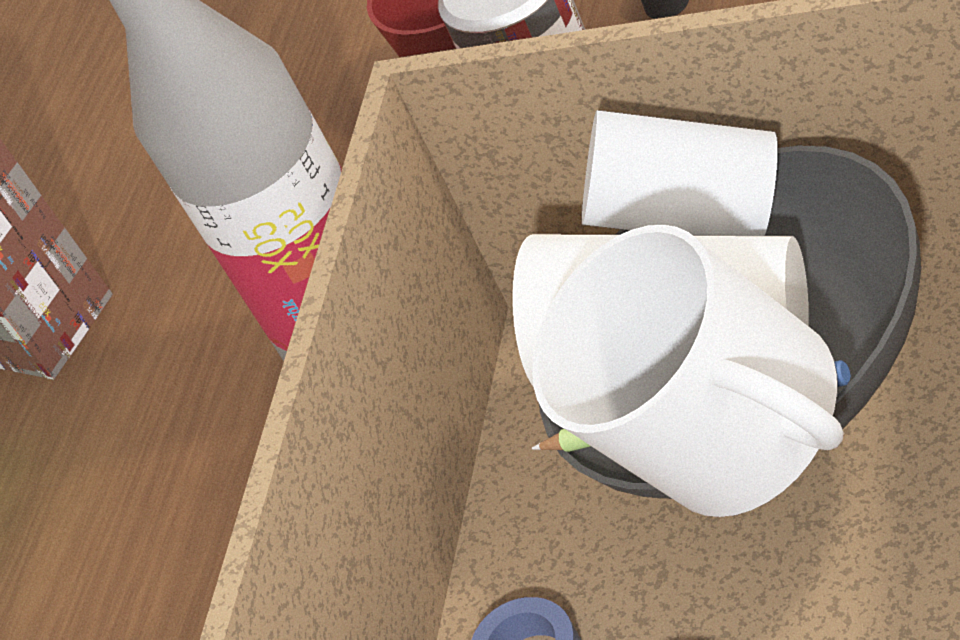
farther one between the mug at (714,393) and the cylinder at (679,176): the cylinder
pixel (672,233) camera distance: 713 mm
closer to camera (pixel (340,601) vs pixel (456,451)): pixel (340,601)
